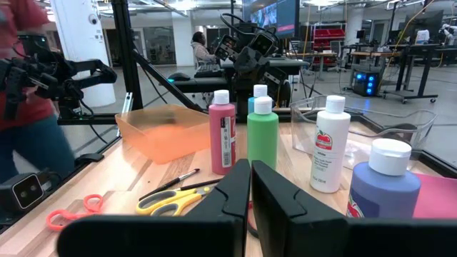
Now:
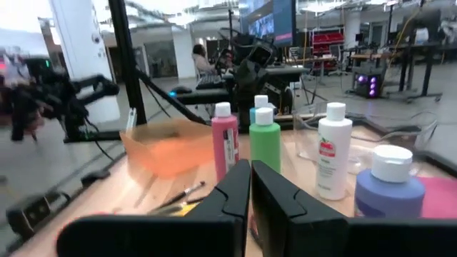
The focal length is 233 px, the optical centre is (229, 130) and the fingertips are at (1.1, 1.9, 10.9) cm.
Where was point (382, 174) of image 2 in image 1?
[379, 167]
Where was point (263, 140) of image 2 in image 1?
[261, 130]
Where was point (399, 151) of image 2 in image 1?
[398, 144]
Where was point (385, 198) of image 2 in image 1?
[381, 190]
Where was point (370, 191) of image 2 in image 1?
[366, 183]
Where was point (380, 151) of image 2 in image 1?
[379, 143]
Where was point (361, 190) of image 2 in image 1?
[357, 182]
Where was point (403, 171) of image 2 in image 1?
[401, 164]
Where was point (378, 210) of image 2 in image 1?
[373, 202]
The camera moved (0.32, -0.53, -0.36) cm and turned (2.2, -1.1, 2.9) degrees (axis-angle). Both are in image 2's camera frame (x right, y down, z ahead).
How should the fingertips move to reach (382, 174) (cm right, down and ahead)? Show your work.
Match in image 1: (379, 167)
Lens distortion: small
With the camera's turn undone = (379, 167) rotated by (-2.2, 1.1, -2.9) degrees = (388, 169)
Shift in x = 388 − 382 = 6 px, too small to triangulate
Depth by eye ≈ 19.3 cm
Right of the camera = (x − centre x) × depth ÷ focal length = (382 − 229) × 19.3 ÷ 233 = 12.7 cm
Down from the camera = (y − centre y) × depth ÷ focal length = (174 − 130) × 19.3 ÷ 233 = 3.6 cm
Offset = (right, down, depth) − fingertips = (12.7, 3.6, 19.3) − (1.1, 1.9, 10.9) = (11.6, 1.7, 8.4) cm
Would the fingertips close on that exact spot? no
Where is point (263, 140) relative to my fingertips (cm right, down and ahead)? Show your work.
Match in image 1: (261, 130)
Lens distortion: small
With the camera's turn undone = (261, 130) rotated by (-2.2, 1.1, -2.9) degrees = (266, 137)
Shift in x = 266 − 263 = 3 px, too small to triangulate
Depth by eye ≈ 36.0 cm
Right of the camera ≈ 5.3 cm
Down from the camera ≈ 1.7 cm
Offset = (right, down, depth) − fingertips = (5.3, 1.7, 36.0) − (1.1, 1.9, 10.9) = (4.2, -0.2, 25.1) cm
Would the fingertips close on that exact spot? no
